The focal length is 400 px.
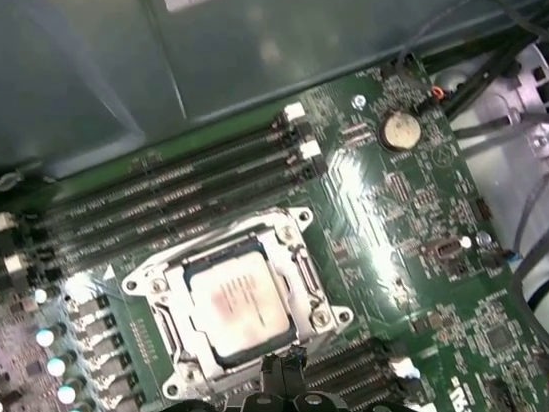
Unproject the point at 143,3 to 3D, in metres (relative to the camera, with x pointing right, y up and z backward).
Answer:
(-0.034, 0.052, -0.101)

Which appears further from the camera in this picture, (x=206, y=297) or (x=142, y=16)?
(x=206, y=297)

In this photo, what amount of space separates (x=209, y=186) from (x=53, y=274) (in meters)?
0.088

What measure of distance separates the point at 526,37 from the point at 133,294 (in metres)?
0.260

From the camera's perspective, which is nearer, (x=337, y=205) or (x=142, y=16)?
(x=142, y=16)

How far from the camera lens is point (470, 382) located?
0.698ft

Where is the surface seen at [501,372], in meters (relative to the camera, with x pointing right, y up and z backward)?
(0.123, -0.090, -0.216)

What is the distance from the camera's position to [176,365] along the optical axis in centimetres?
19.2

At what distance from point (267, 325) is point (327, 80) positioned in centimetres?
13.5

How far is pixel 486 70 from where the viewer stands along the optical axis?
0.240 metres

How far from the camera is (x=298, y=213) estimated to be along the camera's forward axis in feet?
0.688

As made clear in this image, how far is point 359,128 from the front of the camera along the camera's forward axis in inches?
8.66

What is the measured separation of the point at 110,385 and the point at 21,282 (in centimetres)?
6.4

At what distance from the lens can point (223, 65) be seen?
6.10 inches

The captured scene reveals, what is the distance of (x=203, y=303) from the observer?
0.193 meters

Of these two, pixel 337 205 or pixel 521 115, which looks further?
pixel 521 115

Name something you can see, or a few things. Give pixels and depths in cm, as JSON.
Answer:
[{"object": "cpu", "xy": [237, 302], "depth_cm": 19.5}, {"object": "round coin battery", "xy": [398, 130], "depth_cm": 21.6}]

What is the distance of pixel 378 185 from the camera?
0.715 feet
